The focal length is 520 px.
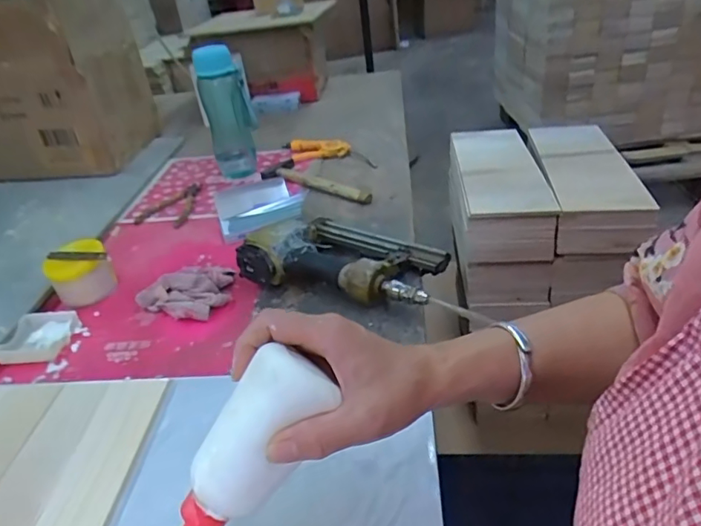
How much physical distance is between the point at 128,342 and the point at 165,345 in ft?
0.178

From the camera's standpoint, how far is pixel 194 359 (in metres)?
0.594

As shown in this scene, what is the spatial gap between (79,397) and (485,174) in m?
0.539

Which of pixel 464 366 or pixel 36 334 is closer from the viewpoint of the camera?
pixel 464 366

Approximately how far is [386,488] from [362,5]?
2460mm

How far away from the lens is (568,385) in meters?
0.353

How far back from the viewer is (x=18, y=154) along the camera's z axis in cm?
107.2

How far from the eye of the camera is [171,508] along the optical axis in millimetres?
422

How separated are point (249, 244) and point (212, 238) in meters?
0.183

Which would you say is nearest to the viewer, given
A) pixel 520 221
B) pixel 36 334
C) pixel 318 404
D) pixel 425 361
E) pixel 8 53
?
pixel 318 404

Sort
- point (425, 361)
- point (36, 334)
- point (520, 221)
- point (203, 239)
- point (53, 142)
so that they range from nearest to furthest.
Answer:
point (425, 361) < point (520, 221) < point (36, 334) < point (203, 239) < point (53, 142)

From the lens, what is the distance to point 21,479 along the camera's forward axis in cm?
45.6

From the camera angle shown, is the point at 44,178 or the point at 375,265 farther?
the point at 44,178

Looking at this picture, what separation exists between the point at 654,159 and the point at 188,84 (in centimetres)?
205.1

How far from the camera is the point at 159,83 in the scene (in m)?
2.128

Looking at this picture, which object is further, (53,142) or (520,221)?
(53,142)

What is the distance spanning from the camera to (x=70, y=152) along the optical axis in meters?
1.044

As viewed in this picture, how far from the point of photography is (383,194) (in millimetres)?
886

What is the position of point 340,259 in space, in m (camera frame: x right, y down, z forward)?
(-0.013, -0.004, 0.683)

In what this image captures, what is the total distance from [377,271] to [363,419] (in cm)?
31.4

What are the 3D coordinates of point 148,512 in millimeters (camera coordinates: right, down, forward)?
(-164, 201, 420)

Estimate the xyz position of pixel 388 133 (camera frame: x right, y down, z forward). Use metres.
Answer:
(0.092, -0.310, 1.243)

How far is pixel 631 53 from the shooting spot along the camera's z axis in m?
2.099
